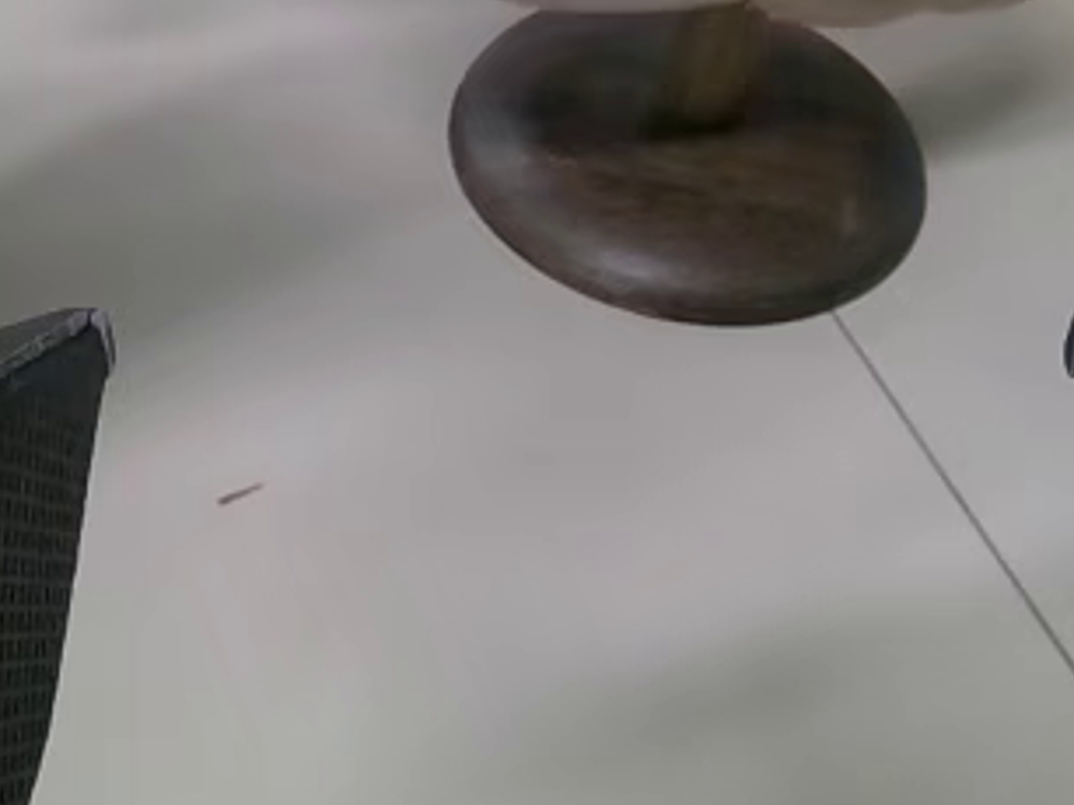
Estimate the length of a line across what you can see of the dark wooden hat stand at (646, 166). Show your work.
Actual size ≈ 14.8 cm
Opposite edges: (456, 166), (921, 166)
Size in the image = 921 - 456 = 465 px
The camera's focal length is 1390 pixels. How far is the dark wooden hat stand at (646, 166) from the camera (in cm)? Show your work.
Depth = focal length × actual size / size in the image = 1390 × 14.8 / 465 = 44.2 cm
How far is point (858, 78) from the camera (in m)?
0.463
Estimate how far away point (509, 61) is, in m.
0.460
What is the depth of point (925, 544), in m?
0.350
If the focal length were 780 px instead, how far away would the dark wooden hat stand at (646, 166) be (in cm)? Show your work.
Depth = focal length × actual size / size in the image = 780 × 14.8 / 465 = 24.8 cm
